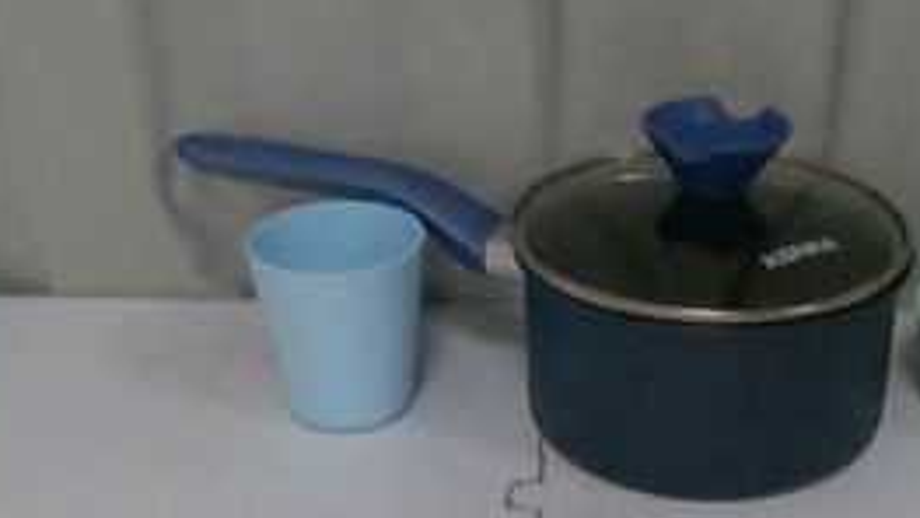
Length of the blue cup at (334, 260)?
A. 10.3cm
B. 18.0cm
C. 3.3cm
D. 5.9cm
A
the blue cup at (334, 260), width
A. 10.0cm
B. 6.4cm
B
